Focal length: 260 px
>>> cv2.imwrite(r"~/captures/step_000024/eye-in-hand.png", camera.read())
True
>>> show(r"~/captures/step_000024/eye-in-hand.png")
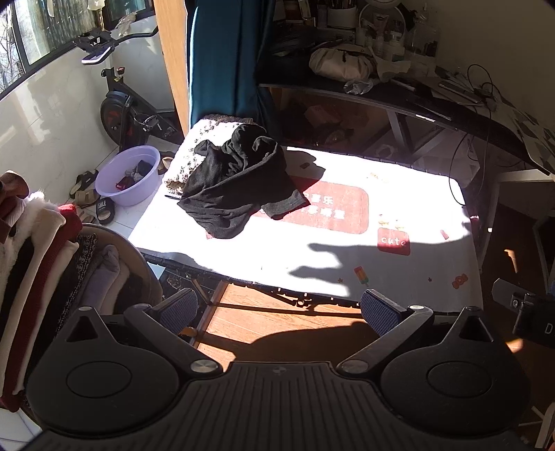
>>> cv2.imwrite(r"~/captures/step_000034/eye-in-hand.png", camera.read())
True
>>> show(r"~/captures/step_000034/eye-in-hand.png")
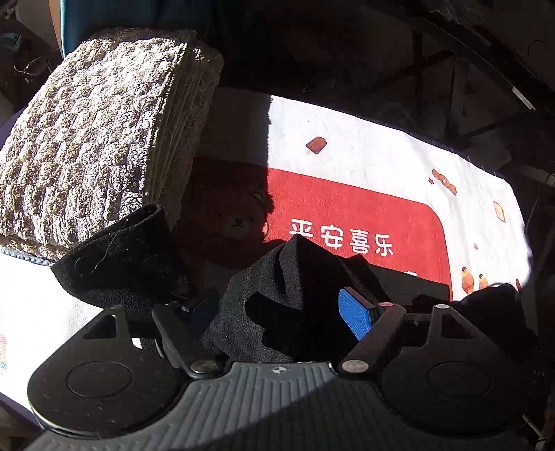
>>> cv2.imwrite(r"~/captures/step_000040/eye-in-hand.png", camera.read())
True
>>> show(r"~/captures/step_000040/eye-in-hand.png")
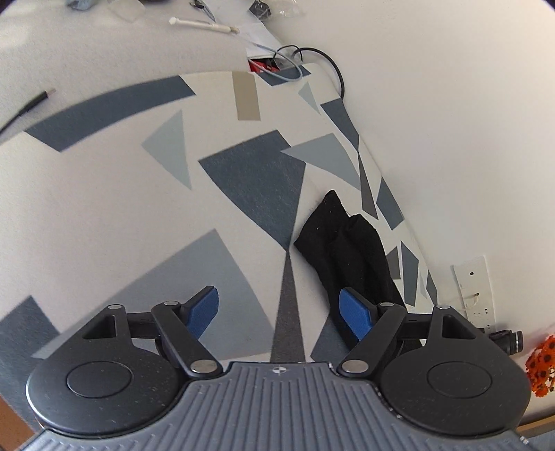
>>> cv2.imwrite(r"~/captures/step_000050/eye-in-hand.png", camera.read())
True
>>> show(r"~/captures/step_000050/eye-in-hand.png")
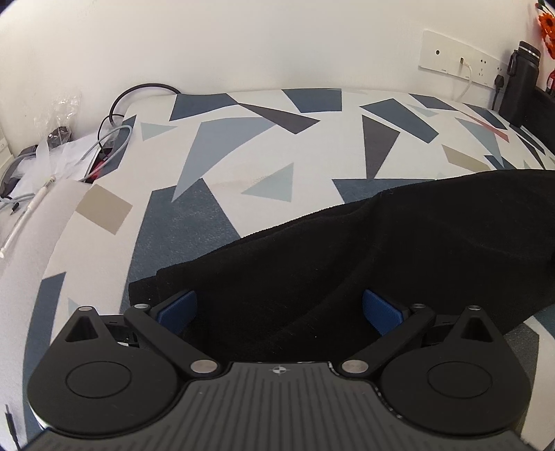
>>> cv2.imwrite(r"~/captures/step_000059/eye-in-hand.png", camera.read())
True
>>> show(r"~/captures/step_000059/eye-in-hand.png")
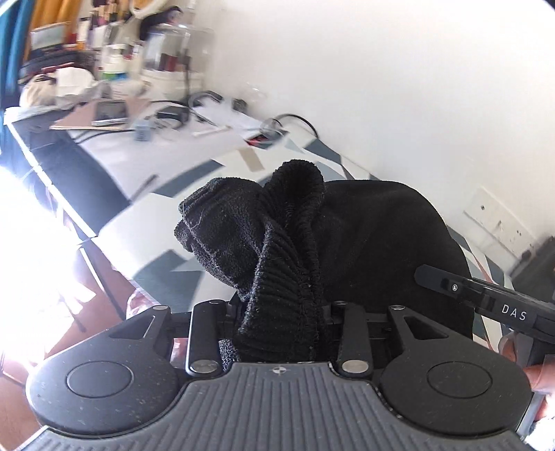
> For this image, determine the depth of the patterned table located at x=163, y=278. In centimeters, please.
27.5
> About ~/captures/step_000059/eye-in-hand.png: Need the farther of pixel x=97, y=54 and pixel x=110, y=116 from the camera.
pixel x=97, y=54
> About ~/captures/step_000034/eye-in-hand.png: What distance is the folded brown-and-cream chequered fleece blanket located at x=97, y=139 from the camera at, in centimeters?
17.9
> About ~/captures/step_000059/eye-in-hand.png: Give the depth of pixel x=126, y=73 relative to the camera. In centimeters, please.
58.3
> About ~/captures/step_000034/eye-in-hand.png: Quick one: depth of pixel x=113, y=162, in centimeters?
17.2
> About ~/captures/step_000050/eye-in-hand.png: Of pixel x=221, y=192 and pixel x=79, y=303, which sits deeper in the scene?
pixel x=221, y=192
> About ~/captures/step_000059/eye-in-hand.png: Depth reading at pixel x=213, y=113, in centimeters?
64.6
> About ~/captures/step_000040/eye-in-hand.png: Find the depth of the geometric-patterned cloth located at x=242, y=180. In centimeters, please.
23.1
